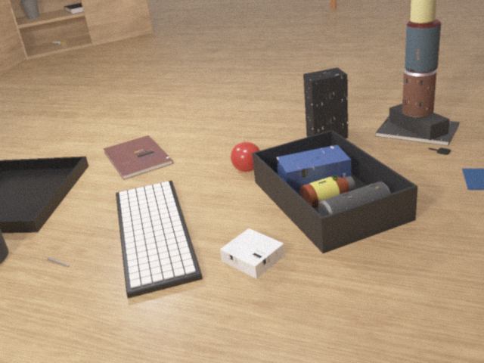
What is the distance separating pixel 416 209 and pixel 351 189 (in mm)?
140

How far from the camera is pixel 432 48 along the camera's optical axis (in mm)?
1182

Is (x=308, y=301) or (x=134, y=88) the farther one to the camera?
(x=134, y=88)

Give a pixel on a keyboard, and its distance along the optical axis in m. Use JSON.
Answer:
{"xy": [154, 240], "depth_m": 1.008}

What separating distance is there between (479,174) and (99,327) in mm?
809

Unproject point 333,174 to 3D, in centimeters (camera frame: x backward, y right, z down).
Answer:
(-109.0, 18.8, -1.5)

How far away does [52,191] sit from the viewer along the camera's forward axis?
49.08 inches

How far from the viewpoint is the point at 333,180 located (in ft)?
3.449

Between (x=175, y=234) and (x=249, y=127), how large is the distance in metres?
0.529

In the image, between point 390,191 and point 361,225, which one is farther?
point 390,191

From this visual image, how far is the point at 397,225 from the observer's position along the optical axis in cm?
98.1

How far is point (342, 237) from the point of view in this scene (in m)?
0.939

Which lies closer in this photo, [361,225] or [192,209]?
[361,225]

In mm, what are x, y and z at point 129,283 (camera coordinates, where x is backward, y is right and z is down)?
(-904, -192, 174)

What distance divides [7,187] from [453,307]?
1.036 metres

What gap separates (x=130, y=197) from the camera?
115.4cm

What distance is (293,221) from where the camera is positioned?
3.382 feet

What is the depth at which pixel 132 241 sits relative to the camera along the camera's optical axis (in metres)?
1.007

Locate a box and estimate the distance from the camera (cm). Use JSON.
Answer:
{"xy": [326, 101], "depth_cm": 126.5}
